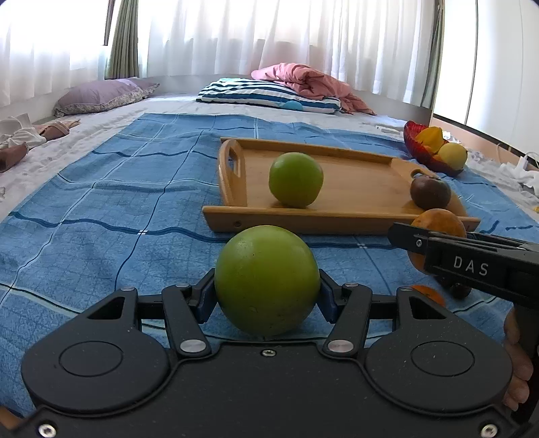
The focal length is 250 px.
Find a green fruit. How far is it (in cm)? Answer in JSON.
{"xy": [267, 279], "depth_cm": 10.8}
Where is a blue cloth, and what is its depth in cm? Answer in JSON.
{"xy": [101, 218], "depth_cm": 22.3}
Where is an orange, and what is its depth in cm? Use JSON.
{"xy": [437, 223], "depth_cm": 16.3}
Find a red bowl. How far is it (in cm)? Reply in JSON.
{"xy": [413, 141], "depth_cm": 57.6}
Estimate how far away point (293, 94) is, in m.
1.117
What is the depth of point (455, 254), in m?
0.098
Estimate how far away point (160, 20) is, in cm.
121.0
